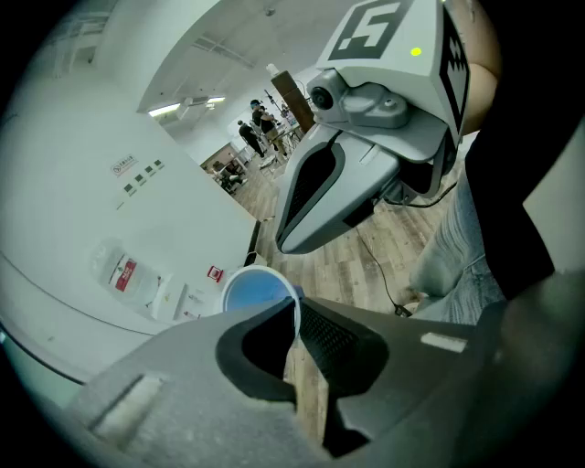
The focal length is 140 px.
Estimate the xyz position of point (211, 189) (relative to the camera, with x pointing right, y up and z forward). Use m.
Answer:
(-0.999, 0.501, 1.461)

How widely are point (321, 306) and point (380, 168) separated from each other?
3.68 inches

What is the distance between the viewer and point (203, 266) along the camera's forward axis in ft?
3.65

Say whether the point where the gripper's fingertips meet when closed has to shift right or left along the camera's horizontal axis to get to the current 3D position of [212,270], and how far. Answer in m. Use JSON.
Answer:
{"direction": "left", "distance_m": 0.745}

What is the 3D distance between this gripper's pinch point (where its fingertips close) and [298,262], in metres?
1.23

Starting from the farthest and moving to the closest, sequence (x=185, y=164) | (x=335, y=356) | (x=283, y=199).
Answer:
1. (x=185, y=164)
2. (x=283, y=199)
3. (x=335, y=356)

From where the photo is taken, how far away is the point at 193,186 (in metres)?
1.24

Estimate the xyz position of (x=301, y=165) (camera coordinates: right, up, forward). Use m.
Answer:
(0.005, 0.052, 0.104)

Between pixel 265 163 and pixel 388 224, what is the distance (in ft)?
8.30

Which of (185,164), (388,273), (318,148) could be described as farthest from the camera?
(185,164)

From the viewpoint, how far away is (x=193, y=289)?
76.7 cm

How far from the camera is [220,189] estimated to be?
1.59 meters

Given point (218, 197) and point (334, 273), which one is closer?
point (334, 273)

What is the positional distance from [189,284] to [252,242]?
1.12 metres

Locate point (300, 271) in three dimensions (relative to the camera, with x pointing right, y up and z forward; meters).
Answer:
(0.045, -0.367, 1.250)

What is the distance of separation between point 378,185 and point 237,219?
1.84m

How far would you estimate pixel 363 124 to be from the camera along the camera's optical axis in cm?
6.4

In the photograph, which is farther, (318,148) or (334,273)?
(334,273)

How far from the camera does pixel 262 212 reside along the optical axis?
2354 mm

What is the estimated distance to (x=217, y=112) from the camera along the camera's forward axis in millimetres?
3431

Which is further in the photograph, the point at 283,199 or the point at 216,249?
the point at 216,249

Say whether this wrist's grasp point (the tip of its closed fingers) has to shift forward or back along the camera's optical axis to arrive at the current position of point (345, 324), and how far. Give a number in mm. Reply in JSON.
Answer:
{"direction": "back", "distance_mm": 49}

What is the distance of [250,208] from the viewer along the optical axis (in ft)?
9.01

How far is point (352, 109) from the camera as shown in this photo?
60 mm

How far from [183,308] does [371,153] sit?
109.3 cm

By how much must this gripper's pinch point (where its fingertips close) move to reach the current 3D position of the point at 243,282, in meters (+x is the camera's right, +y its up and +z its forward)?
(-0.057, 0.005, 0.012)

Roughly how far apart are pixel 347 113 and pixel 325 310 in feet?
0.41
